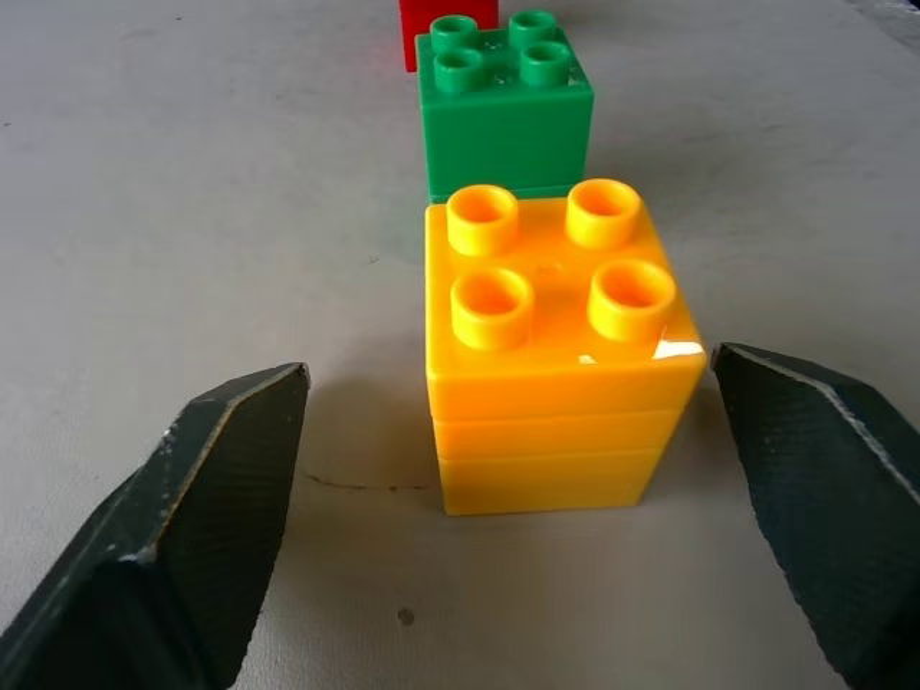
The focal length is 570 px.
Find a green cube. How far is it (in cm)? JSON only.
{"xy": [503, 108], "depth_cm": 10.4}
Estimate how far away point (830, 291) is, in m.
0.113
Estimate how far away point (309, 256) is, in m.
0.127
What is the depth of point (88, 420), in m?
0.102
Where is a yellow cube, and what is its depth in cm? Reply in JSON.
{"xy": [555, 345], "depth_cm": 6.8}
